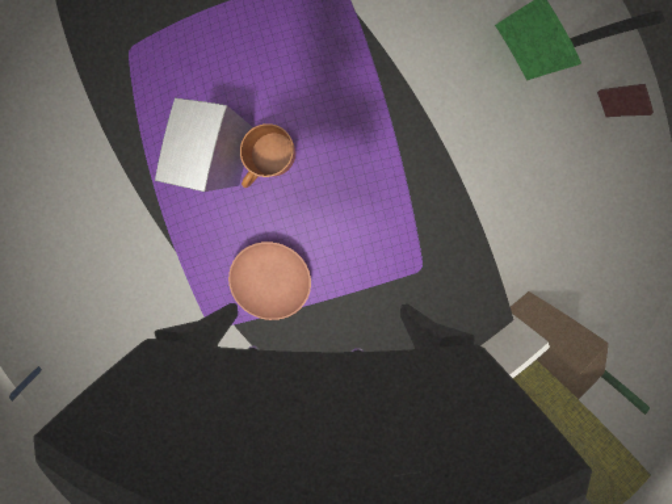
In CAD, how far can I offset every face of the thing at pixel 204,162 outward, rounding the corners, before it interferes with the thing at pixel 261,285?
Approximately 9.6 cm

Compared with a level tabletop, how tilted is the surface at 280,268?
Approximately 1 deg

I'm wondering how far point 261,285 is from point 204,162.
Approximately 26.5 cm

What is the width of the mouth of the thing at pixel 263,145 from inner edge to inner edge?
Approximately 7.1 cm

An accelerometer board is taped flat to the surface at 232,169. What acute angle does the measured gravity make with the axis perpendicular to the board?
Approximately 90 deg

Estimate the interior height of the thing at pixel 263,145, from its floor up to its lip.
Approximately 7.4 cm

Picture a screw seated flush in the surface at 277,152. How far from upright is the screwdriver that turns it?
Approximately 0 deg

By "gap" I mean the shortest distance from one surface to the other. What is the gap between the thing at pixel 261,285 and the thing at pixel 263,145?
Approximately 8.9 cm

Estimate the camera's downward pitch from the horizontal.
Approximately 73 deg

